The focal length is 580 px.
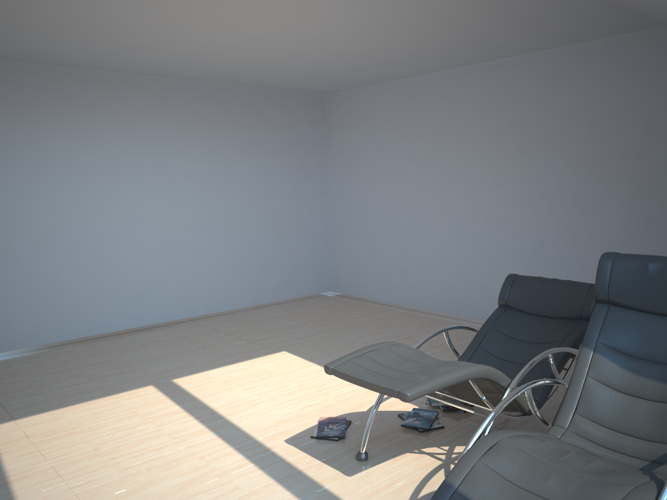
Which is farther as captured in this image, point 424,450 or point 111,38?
point 111,38

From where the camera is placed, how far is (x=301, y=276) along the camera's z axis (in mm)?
8315

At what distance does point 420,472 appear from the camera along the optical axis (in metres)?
3.33

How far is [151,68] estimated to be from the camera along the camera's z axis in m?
6.23

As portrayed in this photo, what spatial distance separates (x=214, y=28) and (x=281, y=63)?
1487 mm

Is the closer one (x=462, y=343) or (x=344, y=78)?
(x=462, y=343)

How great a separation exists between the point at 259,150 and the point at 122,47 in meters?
2.67

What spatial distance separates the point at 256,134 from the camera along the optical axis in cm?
764

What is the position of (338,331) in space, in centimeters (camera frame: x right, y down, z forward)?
(6, 92, 653)

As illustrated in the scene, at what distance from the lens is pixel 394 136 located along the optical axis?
24.4 ft

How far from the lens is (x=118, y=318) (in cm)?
660

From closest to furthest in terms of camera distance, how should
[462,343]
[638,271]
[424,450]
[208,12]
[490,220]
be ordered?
1. [638,271]
2. [424,450]
3. [208,12]
4. [462,343]
5. [490,220]

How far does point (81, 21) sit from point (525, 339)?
4.02 meters

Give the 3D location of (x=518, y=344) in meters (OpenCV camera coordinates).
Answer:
(1.25, 0.64, 3.90)

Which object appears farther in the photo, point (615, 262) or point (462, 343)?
point (462, 343)

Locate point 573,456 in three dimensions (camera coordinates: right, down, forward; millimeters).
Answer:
(1018, 874, 2450)

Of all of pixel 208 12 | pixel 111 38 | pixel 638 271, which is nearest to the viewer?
pixel 638 271

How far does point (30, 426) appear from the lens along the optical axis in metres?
4.10

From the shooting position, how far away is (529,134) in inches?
236

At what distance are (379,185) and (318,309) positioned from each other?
1835 millimetres

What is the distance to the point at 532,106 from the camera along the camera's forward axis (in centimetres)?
595

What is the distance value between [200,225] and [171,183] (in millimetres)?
634

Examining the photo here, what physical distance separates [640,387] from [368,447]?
1634mm
